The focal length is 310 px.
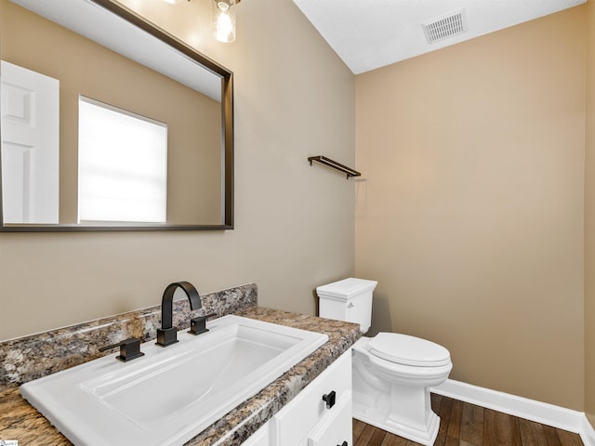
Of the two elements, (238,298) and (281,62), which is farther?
(281,62)

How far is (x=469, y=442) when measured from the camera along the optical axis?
170 cm

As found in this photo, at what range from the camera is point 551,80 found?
193 cm

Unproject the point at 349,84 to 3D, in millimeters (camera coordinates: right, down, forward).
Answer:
(418, -1127, 2504)

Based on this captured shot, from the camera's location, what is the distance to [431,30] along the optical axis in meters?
2.05

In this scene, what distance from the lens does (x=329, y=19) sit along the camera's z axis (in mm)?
1949

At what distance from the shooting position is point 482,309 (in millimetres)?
2105

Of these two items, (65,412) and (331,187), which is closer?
(65,412)

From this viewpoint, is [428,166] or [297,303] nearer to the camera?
[297,303]

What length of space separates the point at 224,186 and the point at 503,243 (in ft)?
6.08

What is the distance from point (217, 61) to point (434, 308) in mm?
2105

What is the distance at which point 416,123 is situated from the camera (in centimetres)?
234

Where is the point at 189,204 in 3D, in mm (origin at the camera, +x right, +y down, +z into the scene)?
(-403, -67, 1149)

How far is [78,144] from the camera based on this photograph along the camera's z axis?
83cm

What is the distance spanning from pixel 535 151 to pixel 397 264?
1.15 metres

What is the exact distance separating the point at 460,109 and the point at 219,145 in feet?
5.91

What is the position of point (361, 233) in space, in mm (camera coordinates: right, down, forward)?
(531, 89, 2576)

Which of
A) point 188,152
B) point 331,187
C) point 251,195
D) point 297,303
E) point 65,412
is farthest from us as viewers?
point 331,187

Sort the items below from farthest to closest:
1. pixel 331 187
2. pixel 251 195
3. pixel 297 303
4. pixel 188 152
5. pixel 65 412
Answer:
pixel 331 187
pixel 297 303
pixel 251 195
pixel 188 152
pixel 65 412

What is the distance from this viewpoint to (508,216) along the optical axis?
6.66 feet

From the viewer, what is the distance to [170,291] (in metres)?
0.93

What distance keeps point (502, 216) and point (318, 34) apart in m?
1.72

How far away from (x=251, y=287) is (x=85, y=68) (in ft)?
3.19
